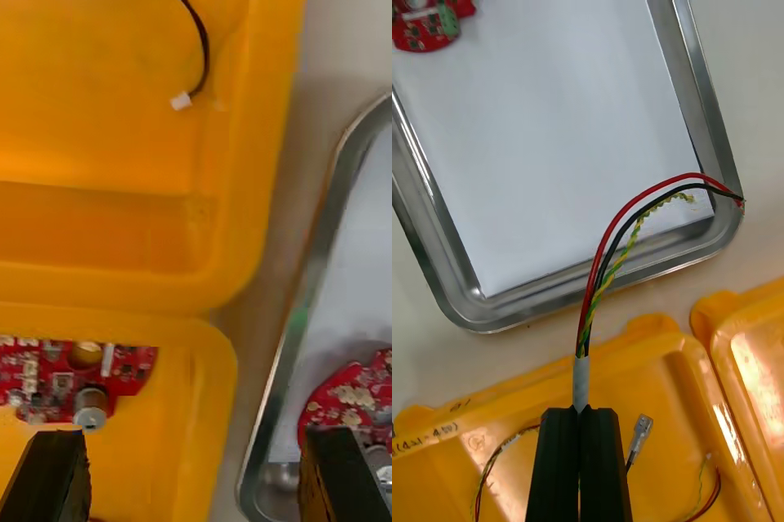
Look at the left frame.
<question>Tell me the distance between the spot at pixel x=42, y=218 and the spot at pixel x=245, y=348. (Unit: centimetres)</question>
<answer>~13.0 cm.</answer>
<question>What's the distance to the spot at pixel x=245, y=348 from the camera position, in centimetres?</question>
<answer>~26.3 cm.</answer>
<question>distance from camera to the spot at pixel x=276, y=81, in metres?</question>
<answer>~0.137 m.</answer>
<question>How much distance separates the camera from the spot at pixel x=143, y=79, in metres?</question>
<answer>~0.196 m.</answer>
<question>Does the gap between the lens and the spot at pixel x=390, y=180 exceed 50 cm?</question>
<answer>No.</answer>
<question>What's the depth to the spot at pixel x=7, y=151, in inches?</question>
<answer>~8.2 in.</answer>
